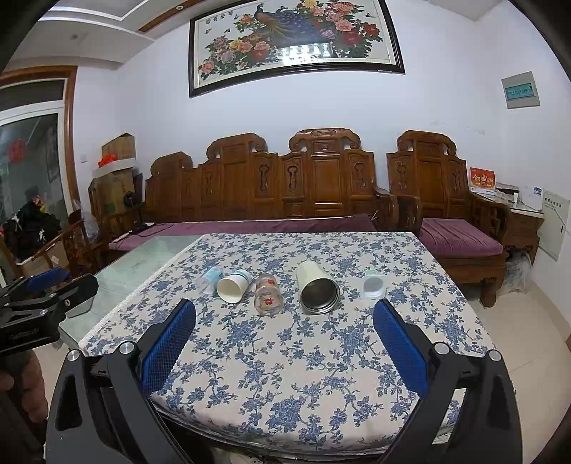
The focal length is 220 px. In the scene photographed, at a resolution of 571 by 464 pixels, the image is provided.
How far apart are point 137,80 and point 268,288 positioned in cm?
272.8

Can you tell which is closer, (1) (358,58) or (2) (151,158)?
(1) (358,58)

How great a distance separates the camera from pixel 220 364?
0.352 metres

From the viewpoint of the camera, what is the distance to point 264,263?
726mm

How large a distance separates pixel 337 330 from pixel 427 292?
0.904ft

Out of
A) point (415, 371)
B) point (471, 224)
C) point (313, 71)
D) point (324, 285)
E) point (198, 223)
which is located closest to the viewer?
point (415, 371)

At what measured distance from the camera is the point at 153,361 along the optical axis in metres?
0.065

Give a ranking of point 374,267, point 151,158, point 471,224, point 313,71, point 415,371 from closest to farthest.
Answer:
point 415,371, point 374,267, point 471,224, point 313,71, point 151,158

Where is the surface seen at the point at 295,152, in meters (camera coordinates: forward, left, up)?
(1.535, -0.084, 0.650)

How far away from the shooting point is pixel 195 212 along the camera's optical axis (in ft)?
5.889

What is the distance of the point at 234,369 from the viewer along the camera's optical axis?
1.128 ft

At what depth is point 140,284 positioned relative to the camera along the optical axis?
2.104ft

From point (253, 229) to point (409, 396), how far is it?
1288 millimetres

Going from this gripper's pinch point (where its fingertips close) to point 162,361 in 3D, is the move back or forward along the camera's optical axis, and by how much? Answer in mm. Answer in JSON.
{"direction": "back", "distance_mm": 58}

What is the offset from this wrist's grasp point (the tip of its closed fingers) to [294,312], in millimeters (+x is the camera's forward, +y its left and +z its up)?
(357, -23, -127)

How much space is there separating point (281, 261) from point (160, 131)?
6.348 feet

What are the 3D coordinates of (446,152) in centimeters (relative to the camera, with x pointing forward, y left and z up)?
(125.1, -124.7, 68.1)

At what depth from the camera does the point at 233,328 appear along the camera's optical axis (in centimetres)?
44.6

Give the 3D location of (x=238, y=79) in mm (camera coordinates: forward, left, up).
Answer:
(1416, 370, 1317)

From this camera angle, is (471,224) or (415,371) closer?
(415,371)

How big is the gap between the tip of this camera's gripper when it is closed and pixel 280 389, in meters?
0.268

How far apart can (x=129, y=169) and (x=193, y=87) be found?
1.037 m

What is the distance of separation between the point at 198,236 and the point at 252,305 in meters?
0.654

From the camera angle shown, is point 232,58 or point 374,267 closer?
point 374,267

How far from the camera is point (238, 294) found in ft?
1.722

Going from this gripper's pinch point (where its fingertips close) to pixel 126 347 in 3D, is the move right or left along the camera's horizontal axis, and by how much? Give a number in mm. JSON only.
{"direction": "left", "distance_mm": 64}

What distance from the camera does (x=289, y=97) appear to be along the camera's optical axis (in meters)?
1.418
